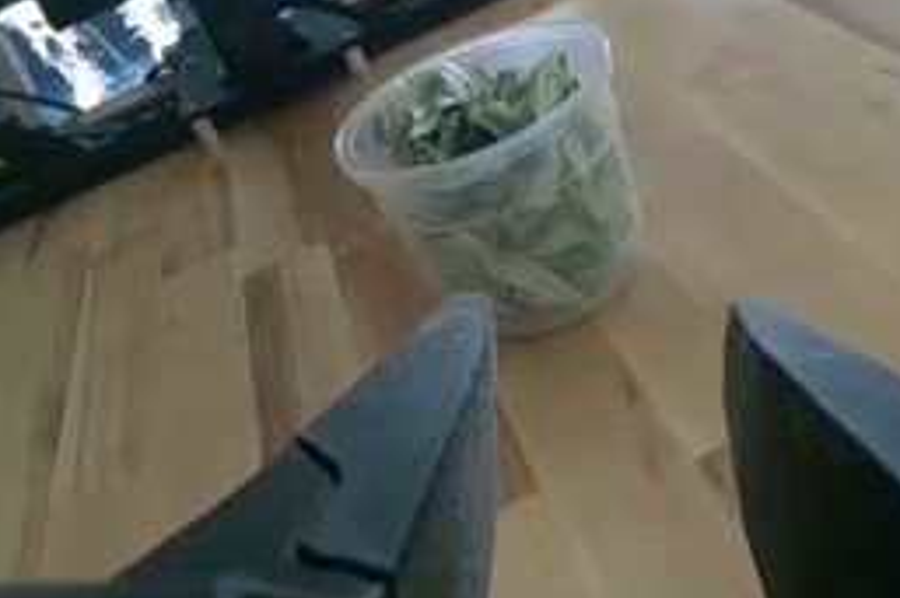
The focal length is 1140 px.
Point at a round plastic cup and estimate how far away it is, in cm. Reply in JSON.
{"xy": [516, 215], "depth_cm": 38.6}
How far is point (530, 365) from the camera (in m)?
0.41
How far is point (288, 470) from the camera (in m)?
0.07
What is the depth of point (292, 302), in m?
0.51
